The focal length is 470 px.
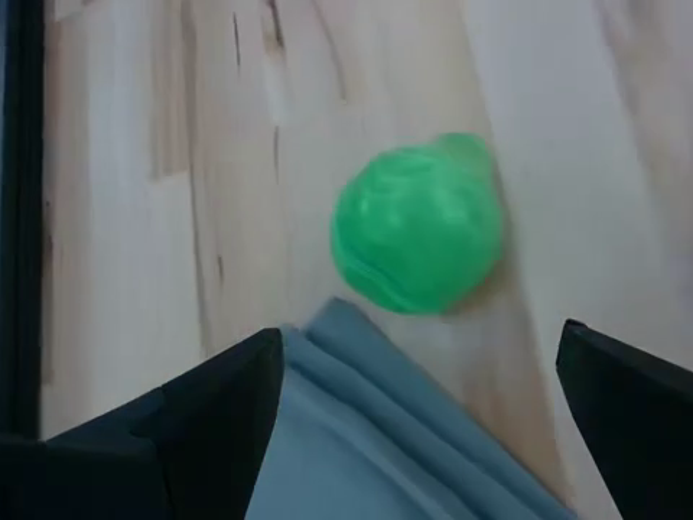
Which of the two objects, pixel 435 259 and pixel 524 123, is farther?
pixel 524 123

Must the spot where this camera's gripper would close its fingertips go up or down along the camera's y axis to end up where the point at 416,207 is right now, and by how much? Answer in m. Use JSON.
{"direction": "up", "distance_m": 0.034}

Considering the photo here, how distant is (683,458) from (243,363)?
72 mm

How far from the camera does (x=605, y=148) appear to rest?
14.8 cm

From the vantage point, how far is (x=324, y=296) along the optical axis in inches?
7.03

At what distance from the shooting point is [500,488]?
13.6 centimetres

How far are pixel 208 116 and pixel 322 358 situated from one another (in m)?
0.128

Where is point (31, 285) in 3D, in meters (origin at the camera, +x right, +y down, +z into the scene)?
(-0.156, 0.013, 0.240)

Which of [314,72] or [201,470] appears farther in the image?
[314,72]

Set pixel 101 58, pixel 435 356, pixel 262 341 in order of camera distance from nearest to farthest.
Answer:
pixel 262 341, pixel 435 356, pixel 101 58

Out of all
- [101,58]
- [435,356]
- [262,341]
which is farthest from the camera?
[101,58]

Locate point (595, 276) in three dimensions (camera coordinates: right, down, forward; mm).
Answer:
(78, 5, 142)

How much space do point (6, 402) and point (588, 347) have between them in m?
0.246

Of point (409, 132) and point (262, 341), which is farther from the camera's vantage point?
point (409, 132)

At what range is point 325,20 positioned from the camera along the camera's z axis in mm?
203

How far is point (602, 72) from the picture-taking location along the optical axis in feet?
0.499

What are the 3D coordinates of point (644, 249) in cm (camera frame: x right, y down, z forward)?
(9.2, -0.3, 13.8)

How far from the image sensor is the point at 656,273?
13.5 cm

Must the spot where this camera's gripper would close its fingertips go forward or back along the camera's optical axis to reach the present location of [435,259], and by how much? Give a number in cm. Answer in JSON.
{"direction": "forward", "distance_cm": 1.8}

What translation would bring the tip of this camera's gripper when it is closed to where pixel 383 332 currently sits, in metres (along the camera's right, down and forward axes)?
(-0.003, 0.006, 0.058)

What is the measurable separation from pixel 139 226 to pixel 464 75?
0.159 m

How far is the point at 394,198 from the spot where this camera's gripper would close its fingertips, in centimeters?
4.1

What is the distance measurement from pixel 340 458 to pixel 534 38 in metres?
0.160

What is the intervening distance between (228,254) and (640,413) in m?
0.162

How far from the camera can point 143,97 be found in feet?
0.785

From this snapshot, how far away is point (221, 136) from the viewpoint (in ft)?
0.702

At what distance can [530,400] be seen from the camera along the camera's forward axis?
0.470ft
